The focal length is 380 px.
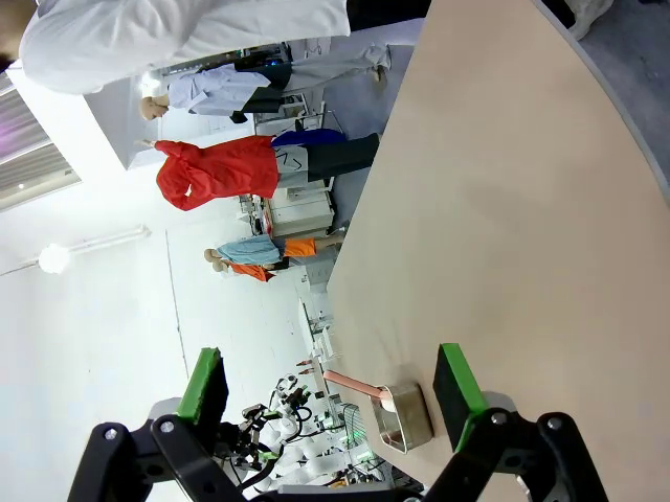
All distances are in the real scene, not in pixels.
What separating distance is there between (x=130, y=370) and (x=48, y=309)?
1.476 m

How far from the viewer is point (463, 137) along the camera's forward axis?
1.160 feet

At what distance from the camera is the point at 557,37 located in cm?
19.9

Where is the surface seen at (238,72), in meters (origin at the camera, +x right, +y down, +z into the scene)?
(-0.555, -1.039, 1.924)

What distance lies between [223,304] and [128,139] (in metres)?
2.373

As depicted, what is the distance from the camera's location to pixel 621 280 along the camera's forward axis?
201 mm

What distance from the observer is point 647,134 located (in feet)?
2.615

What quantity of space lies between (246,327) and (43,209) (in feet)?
9.870

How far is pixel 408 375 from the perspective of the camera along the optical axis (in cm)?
66.0

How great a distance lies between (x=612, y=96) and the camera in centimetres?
17.7

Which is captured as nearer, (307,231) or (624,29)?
(624,29)

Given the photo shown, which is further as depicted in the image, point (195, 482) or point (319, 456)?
point (319, 456)

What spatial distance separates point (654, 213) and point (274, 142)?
8.026 feet

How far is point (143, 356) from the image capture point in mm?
4253

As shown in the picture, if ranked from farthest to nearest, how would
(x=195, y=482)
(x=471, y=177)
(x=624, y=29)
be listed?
(x=624, y=29) > (x=471, y=177) > (x=195, y=482)

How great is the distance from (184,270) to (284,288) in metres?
1.353

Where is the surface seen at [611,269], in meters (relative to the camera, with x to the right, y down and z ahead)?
(0.184, 0.008, 0.208)

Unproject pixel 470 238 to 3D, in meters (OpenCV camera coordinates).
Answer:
(0.140, -0.019, 0.383)

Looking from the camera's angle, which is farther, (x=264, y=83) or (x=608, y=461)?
(x=264, y=83)

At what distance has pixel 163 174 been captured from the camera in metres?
2.174

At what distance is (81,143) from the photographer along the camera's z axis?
295.0 cm

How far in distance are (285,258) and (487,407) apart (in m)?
4.801

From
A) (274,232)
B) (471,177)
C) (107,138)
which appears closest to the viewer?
(471,177)
